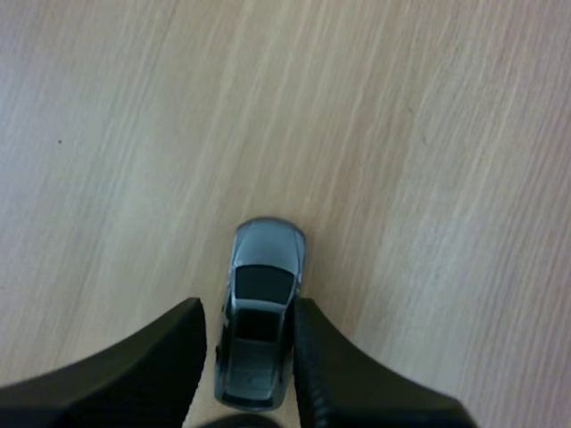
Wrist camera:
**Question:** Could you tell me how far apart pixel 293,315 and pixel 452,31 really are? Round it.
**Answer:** 0.13 metres.

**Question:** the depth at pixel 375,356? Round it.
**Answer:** 0.14 metres.

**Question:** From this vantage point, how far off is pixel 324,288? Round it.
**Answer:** 0.14 metres.

